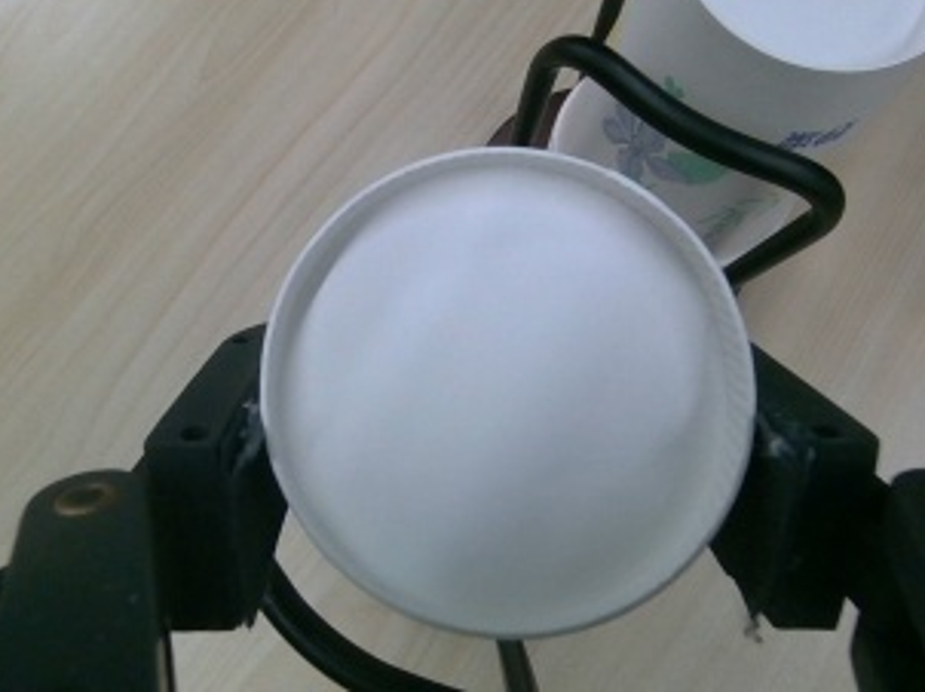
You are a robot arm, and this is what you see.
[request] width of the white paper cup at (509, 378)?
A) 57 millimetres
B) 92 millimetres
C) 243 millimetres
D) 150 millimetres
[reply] A
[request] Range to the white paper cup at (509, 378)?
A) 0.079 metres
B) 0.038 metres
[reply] A
